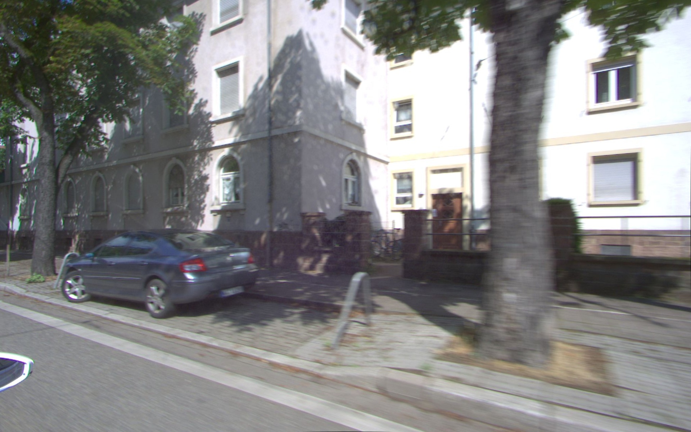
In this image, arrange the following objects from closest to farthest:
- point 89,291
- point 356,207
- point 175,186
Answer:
1. point 89,291
2. point 356,207
3. point 175,186

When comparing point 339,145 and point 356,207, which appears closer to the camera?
point 339,145

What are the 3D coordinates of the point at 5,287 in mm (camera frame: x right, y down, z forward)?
(-8560, 1559, 8889)

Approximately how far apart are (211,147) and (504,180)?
11.3m

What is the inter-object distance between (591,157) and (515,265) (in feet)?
35.6

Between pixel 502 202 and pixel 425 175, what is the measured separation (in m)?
11.4

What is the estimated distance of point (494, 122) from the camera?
3503mm

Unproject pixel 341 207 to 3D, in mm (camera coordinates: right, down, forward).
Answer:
(-149, -495, 12150)

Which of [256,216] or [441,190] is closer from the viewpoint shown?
[256,216]

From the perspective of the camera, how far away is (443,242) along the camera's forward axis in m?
14.3

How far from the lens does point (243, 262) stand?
260 inches

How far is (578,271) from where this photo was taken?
6.81 meters

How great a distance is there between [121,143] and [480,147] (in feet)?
50.5

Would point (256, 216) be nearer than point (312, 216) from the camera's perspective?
No

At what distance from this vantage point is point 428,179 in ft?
47.6

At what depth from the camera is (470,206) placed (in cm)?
1367

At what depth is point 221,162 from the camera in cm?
1236

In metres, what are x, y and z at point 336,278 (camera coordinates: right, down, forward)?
(-0.24, 1.39, 9.16)

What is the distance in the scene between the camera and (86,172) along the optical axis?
17.5 metres

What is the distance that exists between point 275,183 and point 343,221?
8.22 ft

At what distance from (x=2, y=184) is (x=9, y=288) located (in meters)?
21.5

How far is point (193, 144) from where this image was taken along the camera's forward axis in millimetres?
13118

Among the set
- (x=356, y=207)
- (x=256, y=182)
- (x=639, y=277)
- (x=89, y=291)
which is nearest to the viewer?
(x=639, y=277)
